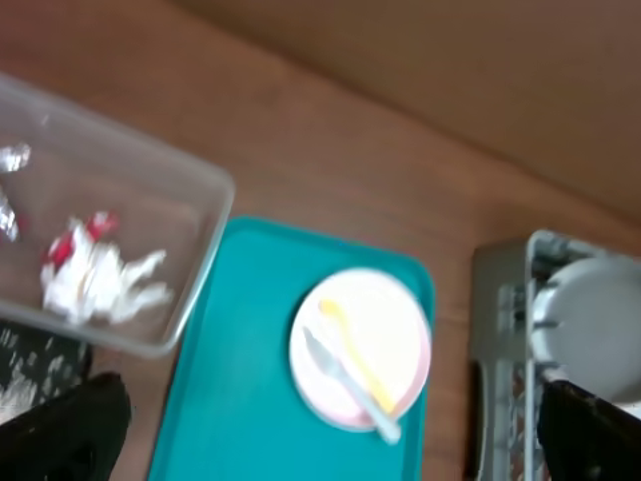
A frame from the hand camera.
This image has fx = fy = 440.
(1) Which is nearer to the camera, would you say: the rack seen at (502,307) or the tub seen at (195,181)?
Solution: tub
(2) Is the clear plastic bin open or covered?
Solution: Open
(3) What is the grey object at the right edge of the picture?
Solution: It is a dish rack.
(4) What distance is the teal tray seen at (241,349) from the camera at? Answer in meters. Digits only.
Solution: 0.497
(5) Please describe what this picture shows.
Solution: A brown wooden surface is seen from above, holding a clear bin with crumpled items, a teal tray with a plate and utensils, and a grey dish rack holding a plate.
